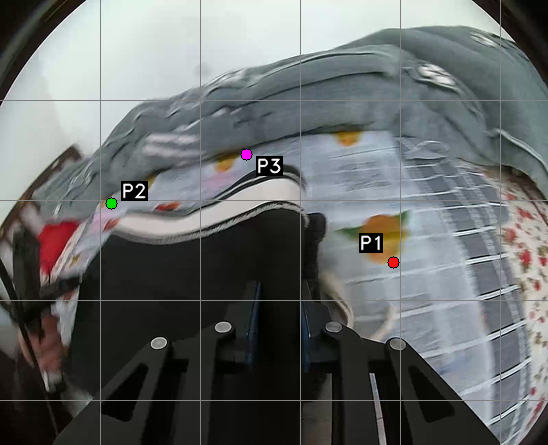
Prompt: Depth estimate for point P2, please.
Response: It's about 506 mm away.

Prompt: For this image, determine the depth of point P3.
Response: Looks like 397 mm.

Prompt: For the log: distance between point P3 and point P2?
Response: 472 mm

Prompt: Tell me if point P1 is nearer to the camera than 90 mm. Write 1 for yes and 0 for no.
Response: 0

